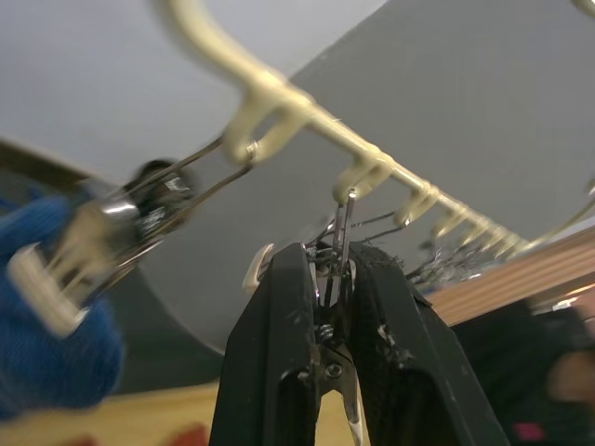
How far back from pixel (277,304) is pixel (561,272) along the optical axis (cm)?
33.7
How far back from pixel (337,334) is pixel (535,369) along the optical axis (cm)?
69.2
How far back from pixel (237,328) is pixel (306,25) along the optical axis (cm)?
75.5
How far does pixel (31,144) lie from the point of view of this shot (cm)?
89.4
Tell me how far it is between pixel (237,328) and pixel (306,25). I need it in cm.
88.5
How much distance lies between pixel (561,272) and pixel (337,334), point to point (cm)?
44.0
Measure the straight-line distance from pixel (31,144) to pixel (277,304). I need it in cm.
106.1
